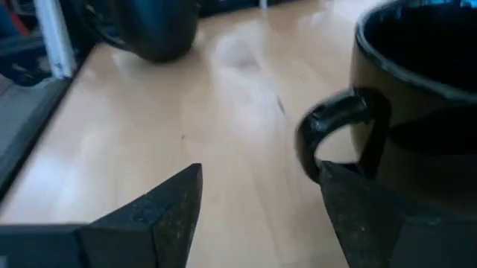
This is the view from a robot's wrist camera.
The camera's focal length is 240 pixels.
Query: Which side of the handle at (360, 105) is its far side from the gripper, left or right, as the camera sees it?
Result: right
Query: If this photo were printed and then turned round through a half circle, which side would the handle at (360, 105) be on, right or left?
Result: left
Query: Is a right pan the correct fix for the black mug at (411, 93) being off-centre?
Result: yes
